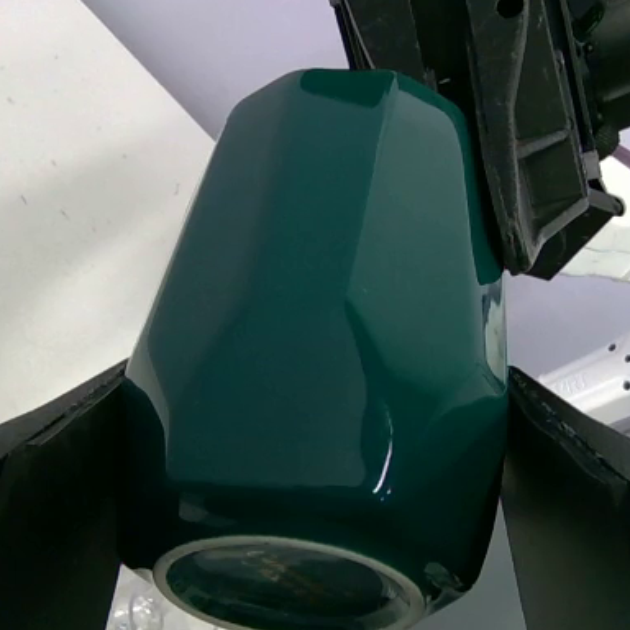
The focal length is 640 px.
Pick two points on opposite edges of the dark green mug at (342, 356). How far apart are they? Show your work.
Actual span ≈ 6.8 cm
Endpoints: (135, 351), (504, 360)
Span in pixels = sqrt((504 - 135)^2 + (360 - 351)^2) = 369 px
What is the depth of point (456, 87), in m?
0.18
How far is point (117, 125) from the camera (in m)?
0.70
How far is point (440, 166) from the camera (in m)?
0.14
